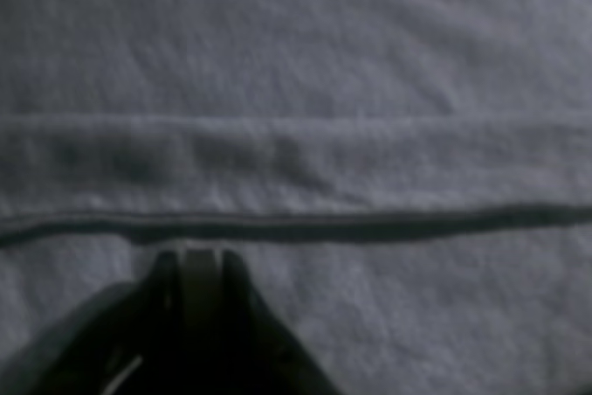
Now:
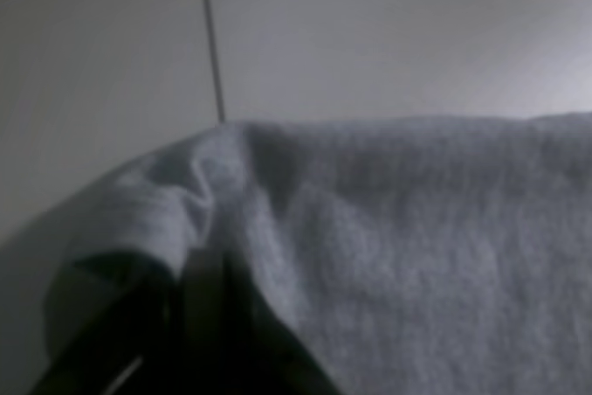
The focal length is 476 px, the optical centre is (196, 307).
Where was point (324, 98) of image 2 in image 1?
out of view
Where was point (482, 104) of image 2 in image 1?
out of view
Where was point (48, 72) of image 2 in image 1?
out of view
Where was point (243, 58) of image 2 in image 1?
out of view
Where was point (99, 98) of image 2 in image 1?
out of view
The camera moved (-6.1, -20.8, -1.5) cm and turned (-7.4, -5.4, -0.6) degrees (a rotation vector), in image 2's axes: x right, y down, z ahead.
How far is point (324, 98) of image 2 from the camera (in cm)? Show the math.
In image 1: out of view, so can't triangulate
Depth ≈ 12.6 cm
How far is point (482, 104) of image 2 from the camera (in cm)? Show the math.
In image 1: out of view, so can't triangulate
Depth ≈ 13.5 cm
